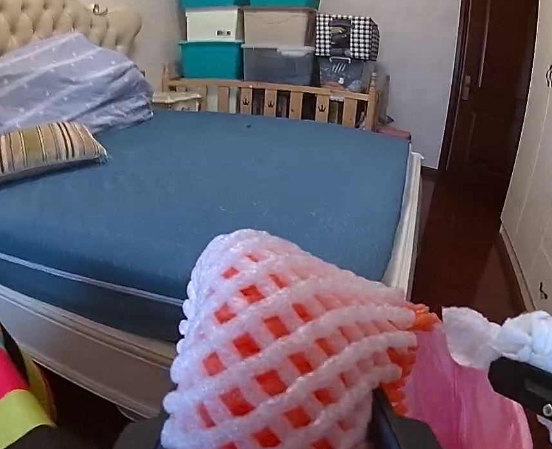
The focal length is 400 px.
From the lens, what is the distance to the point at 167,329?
0.664m

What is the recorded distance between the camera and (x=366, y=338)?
0.101 meters

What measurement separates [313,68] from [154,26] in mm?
1309

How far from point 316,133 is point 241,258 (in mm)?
1660

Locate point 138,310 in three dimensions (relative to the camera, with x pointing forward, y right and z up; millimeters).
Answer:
(672, -249, -149)

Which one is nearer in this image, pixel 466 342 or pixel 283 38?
pixel 466 342

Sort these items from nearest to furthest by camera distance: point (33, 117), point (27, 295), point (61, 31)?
point (27, 295), point (33, 117), point (61, 31)

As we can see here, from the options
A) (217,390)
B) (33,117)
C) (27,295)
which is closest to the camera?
(217,390)

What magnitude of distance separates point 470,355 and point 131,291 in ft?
2.016

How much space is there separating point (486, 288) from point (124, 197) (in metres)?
1.799

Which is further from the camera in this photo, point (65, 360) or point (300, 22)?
point (300, 22)

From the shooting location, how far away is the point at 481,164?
3.210m

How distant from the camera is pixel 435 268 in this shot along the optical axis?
2021mm

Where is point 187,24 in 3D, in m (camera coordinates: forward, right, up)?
(3.137, -0.767, 1.791)

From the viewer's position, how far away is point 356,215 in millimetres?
888

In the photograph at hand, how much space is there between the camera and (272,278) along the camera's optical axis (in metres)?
0.104

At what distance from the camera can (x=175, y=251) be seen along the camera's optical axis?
2.213 feet

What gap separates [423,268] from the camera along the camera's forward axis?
2.011m

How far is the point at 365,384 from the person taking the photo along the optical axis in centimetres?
9.4

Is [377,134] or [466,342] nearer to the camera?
[466,342]

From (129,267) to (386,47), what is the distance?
11.253 ft

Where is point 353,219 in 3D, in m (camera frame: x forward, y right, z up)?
(0.869, 0.170, 0.013)

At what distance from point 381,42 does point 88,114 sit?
2.775 meters
